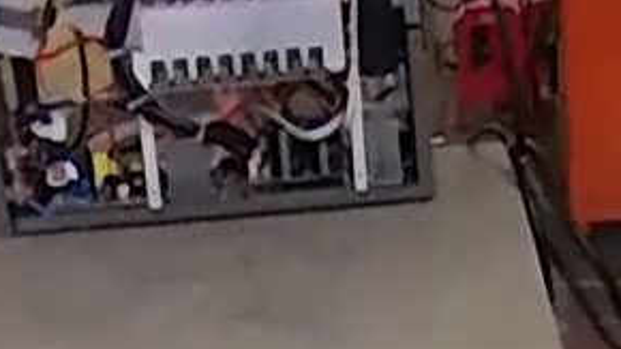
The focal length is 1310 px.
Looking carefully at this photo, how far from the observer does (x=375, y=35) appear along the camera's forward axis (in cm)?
133.8

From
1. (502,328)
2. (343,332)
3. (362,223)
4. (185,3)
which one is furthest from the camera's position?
(185,3)

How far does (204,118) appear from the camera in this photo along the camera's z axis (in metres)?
1.383

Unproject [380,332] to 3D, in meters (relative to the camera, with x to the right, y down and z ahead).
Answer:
(0.054, 0.123, 1.020)

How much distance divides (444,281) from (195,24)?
18.36 inches

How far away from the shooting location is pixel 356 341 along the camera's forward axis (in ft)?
3.372

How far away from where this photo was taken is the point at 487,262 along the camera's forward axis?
41.91 inches

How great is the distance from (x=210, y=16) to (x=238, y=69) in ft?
0.208

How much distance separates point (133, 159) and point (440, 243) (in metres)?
0.409

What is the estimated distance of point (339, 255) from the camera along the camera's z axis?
1162 mm

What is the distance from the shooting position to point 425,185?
136.8cm

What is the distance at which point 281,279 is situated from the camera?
3.819 feet

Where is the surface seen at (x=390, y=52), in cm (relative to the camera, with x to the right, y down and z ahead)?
(8.4, -12.7, 135.9)

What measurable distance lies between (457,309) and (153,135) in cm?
50.9

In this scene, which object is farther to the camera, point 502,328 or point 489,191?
point 489,191

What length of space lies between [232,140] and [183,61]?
0.330 ft

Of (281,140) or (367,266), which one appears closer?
(367,266)

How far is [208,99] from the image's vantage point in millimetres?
1383

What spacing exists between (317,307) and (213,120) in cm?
34.5

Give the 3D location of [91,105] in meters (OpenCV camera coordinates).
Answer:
(-0.234, -0.073, 1.411)

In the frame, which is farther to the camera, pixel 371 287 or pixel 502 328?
pixel 371 287

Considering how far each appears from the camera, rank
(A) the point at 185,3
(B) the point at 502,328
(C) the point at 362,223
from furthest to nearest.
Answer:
(A) the point at 185,3 > (C) the point at 362,223 > (B) the point at 502,328

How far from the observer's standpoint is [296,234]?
1.227 metres
